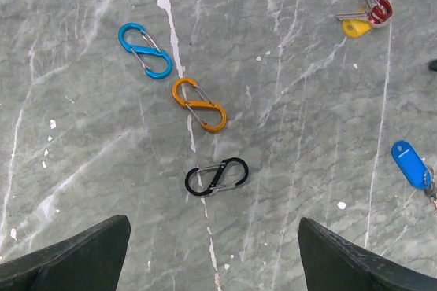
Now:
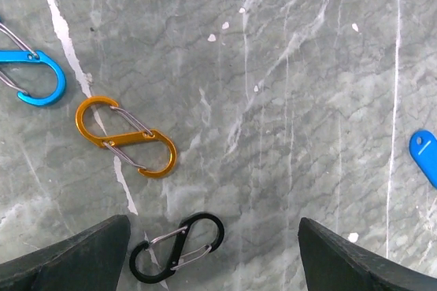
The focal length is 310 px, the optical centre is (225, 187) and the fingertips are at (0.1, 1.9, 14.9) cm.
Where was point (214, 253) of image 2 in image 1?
[239, 189]
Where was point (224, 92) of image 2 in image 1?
[261, 90]
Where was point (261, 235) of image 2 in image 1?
[273, 186]
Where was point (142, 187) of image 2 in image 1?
[201, 136]
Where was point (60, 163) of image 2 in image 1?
[157, 112]
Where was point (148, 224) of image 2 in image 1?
[200, 160]
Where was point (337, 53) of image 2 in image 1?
[341, 80]
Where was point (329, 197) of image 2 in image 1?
[325, 172]
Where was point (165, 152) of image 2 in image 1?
[219, 118]
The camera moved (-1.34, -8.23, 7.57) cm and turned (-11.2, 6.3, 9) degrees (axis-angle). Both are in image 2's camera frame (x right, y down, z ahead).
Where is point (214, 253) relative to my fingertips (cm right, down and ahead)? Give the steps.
Same point in image 1: (239, 189)
Lens distortion: small
With the camera's turn undone = (239, 189) rotated by (11.2, -6.3, -9) degrees = (200, 128)
Disparity in y = 128 - 253 = -125 px
Pixels from centre = 128 - 187 = -59 px
Depth = (focal length × move down - pixels from centre × move ahead) / disparity = (310 × (-8.23) - (-59) × 7.57) / (-125) = (-2551.3 - (-446.63)) / (-125) = -2104.67 / (-125) = 16.8 cm
Right of the camera = (x - centre x) × depth / focal length = (214 - 225) × 16.8 / 310 = -0.6 cm
Down from the camera = (y - centre y) × depth / focal length = (253 - 187) × 16.8 / 310 = 3.6 cm
From the fingertips = (right, down, depth) - fingertips = (-0.6, 3.6, 16.8) - (0.1, 1.9, 14.9) = (-0.7, 1.7, 1.9) cm
Between the fingers? no
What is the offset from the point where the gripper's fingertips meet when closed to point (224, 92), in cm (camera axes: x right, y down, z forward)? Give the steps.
Same point in image 1: (261, 90)
Lens distortion: small
With the camera's turn undone = (261, 90) rotated by (11.2, -6.3, -9) degrees = (207, 17)
Disparity in y = 17 - 92 = -75 px
Pixels from centre = 17 - 187 = -170 px
Depth = (focal length × move down - pixels from centre × move ahead) / disparity = (310 × (-8.23) - (-170) × 7.57) / (-75) = (-2551.3 - (-1286.9)) / (-75) = -1264.4 / (-75) = 16.9 cm
Right of the camera = (x - centre x) × depth / focal length = (224 - 225) × 16.9 / 310 = -0.1 cm
Down from the camera = (y - centre y) × depth / focal length = (92 - 187) × 16.9 / 310 = -5.2 cm
From the fingertips = (right, down, depth) - fingertips = (-0.1, -5.2, 16.9) - (0.1, 1.9, 14.9) = (-0.2, -7.1, 2.0) cm
Between the fingers? no
